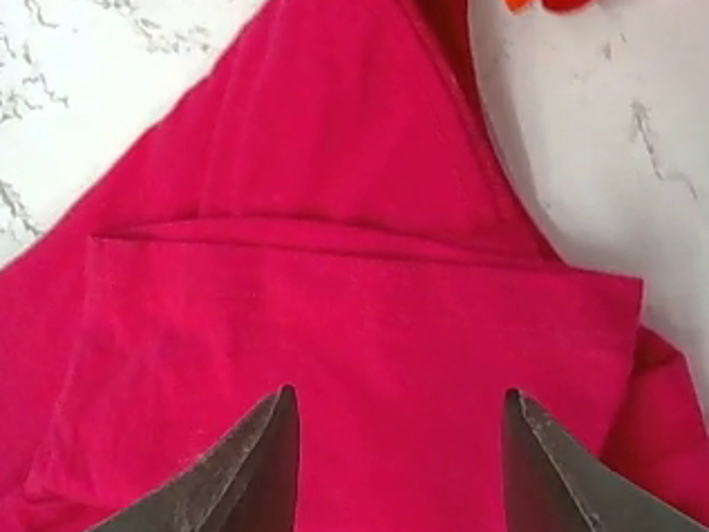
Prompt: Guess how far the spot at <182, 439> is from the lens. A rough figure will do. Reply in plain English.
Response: In camera coordinates, the spot at <182, 439> has a depth of 29 cm.

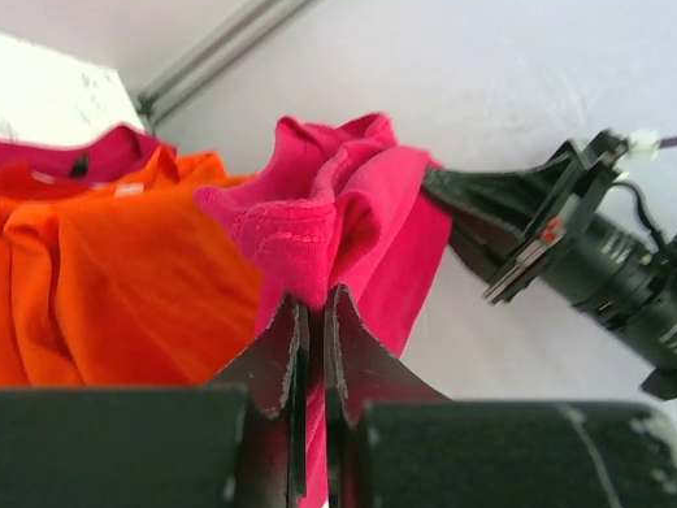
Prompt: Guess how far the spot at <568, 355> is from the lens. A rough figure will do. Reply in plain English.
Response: In camera coordinates, the spot at <568, 355> has a depth of 41 cm.

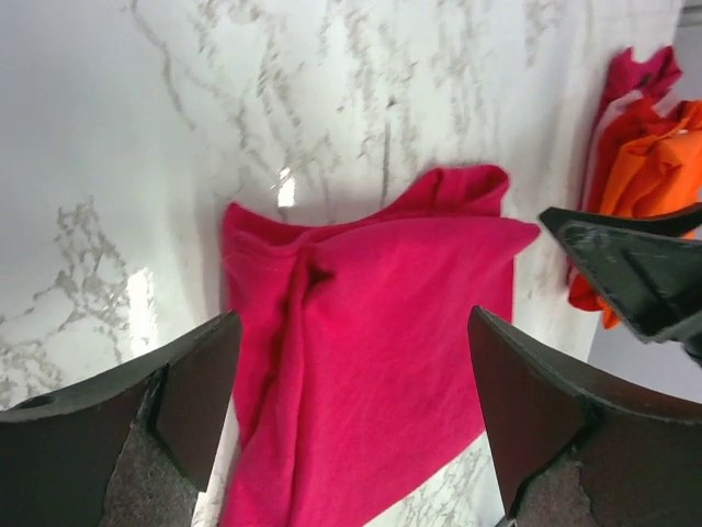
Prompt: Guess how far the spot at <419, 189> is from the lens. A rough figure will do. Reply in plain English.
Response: In camera coordinates, the spot at <419, 189> has a depth of 27 cm.

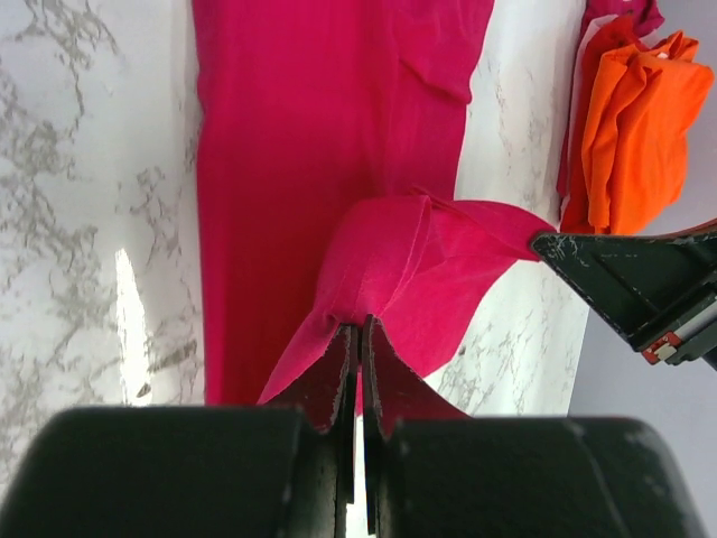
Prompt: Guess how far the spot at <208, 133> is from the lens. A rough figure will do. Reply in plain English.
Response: In camera coordinates, the spot at <208, 133> has a depth of 21 cm.

